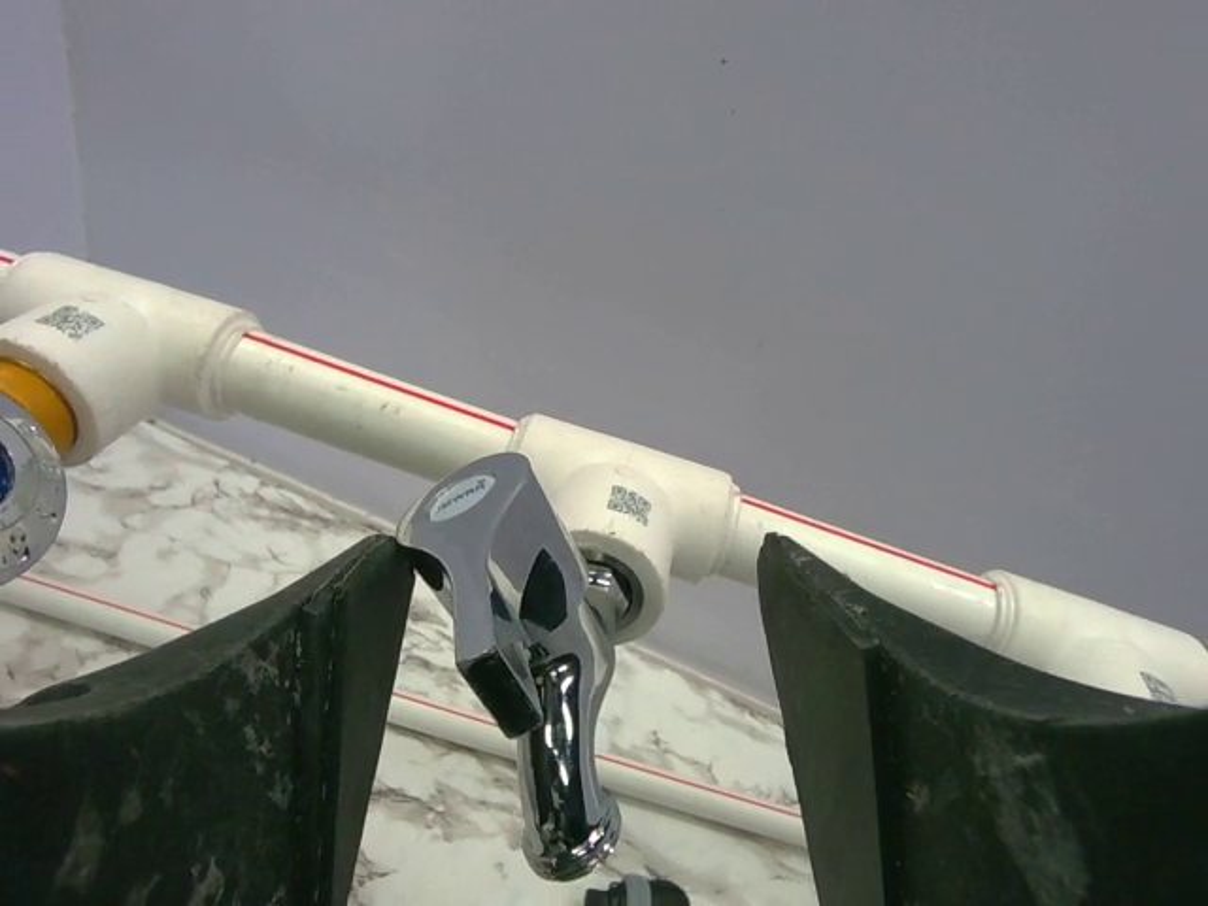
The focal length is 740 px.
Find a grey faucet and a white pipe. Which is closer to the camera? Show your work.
Grey faucet: pixel (535, 612), depth ≈ 14.0 cm
White pipe: pixel (48, 599), depth ≈ 56.6 cm
Comparison: 14.0 < 56.6
Answer: grey faucet
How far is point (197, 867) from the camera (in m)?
0.07
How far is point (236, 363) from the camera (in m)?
0.20
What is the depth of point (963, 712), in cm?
6.4
